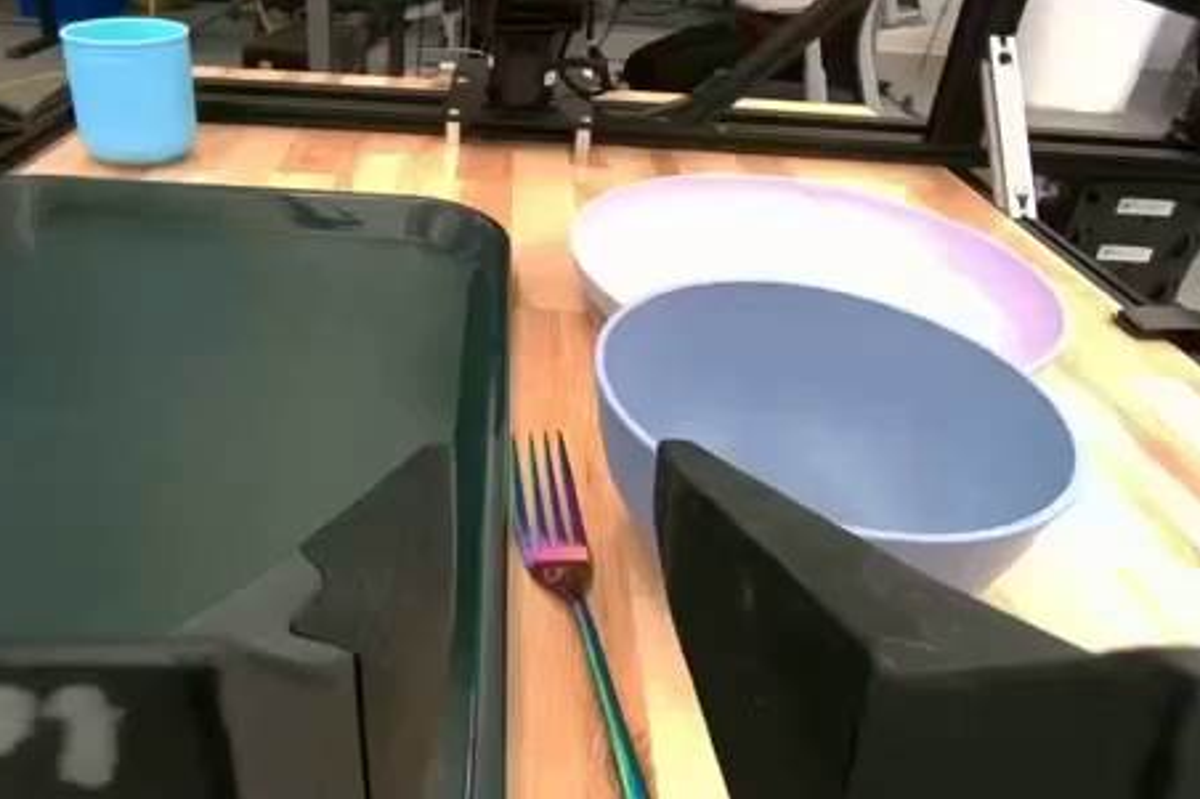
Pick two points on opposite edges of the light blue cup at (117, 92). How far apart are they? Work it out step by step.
Real size ≈ 8.4 cm
Edges: (71, 98), (193, 84)
Size in the image = √((193 - 71)² + (98 - 84)²) = 123 px
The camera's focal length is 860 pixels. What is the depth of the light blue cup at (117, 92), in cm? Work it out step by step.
Distance from the camera = focal length × real size / size in the image = 860 × 8.4 / 123 = 58.7 cm
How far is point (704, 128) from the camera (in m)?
0.746
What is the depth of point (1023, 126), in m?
0.655
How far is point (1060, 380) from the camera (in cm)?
43.1
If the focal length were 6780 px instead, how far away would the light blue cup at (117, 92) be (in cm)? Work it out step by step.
Distance from the camera = focal length × real size / size in the image = 6780 × 8.4 / 123 = 463.0 cm
